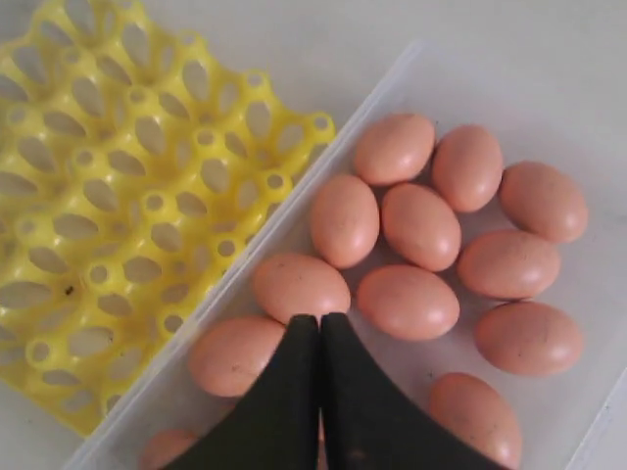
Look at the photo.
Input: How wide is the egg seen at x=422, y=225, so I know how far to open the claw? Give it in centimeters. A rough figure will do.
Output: Approximately 5 cm.
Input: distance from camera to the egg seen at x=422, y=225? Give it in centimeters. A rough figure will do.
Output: Around 27 cm.
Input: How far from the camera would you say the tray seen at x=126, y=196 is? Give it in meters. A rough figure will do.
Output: Somewhere near 0.29 m.
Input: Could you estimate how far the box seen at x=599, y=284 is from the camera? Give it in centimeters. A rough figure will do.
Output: Depth: 32 cm.
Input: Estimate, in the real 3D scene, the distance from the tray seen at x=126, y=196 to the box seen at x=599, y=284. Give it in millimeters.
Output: Best guess: 308 mm.
